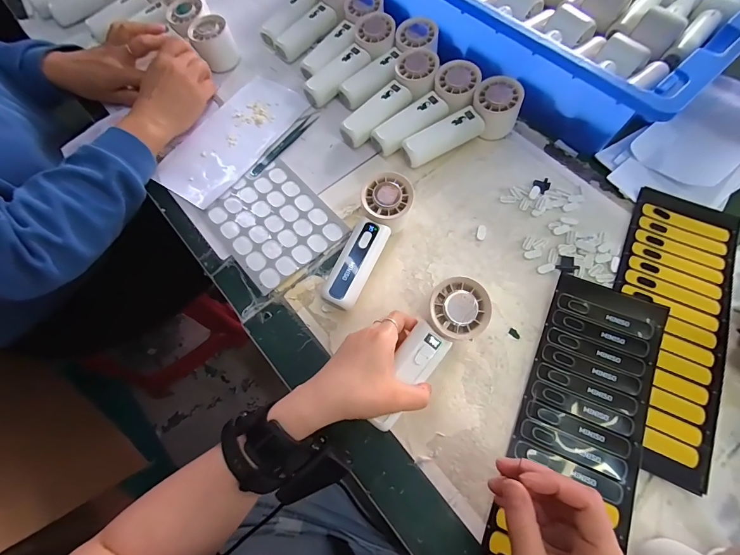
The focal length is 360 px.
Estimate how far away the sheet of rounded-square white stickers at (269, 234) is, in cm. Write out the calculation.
Opposite edges: (242, 177), (308, 263)
Actual span across the line of sight ≈ 13.2 cm
Apparent span = √((308 - 242)² + (263 - 177)²) = 108 px
Depth = focal length · actual span / apparent span = 360 · 13.2 / 108 = 44.0 cm
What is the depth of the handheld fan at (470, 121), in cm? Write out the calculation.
Opposite edges: (412, 167), (522, 85)
Actual span across the line of sight ≈ 17.1 cm
Apparent span = √((522 - 412)² + (167 - 85)²) = 137 px
Depth = focal length · actual span / apparent span = 360 · 17.1 / 137 = 44.9 cm
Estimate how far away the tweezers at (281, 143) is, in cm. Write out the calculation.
Opposite edges: (249, 175), (315, 113)
Actual span across the line of sight ≈ 12.1 cm
Apparent span = √((315 - 249)² + (175 - 113)²) = 91 px
Depth = focal length · actual span / apparent span = 360 · 12.1 / 91 = 47.9 cm
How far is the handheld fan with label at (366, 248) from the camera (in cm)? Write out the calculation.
Opposite edges: (397, 173), (342, 308)
Actual span across the line of sight ≈ 16.2 cm
Apparent span = √((397 - 342)² + (308 - 173)²) = 146 px
Depth = focal length · actual span / apparent span = 360 · 16.2 / 146 = 39.9 cm
